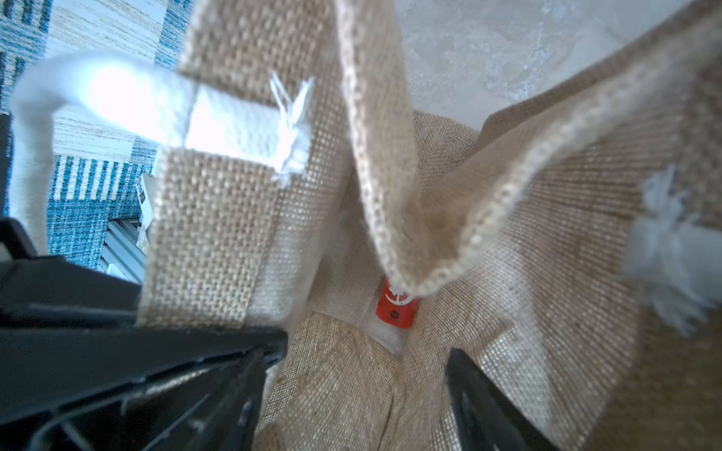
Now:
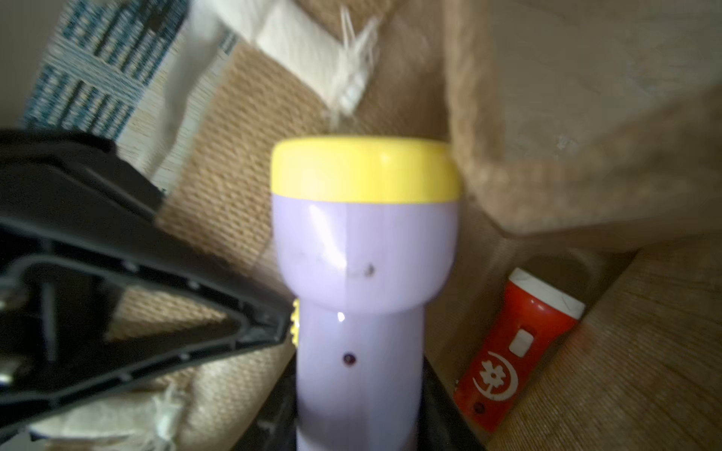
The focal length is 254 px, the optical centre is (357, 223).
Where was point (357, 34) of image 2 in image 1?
moved
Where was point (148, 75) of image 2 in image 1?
[46, 16]
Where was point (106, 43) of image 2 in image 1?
out of view
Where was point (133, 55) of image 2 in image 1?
out of view
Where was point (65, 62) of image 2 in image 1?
out of view
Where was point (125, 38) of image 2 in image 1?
out of view
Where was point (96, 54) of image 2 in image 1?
out of view
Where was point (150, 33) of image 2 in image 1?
out of view
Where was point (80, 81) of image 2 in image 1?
out of view
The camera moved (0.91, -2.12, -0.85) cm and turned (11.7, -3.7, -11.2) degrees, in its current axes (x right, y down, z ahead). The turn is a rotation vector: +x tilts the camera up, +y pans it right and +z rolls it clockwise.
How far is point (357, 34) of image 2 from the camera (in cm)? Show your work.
Same point in image 1: it moved, so can't triangulate
Depth: about 6.5 cm
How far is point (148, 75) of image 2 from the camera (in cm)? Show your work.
Same point in image 1: (46, 16)
Lens distortion: small, but non-square pixels can throw off triangulation
Depth: about 37.3 cm
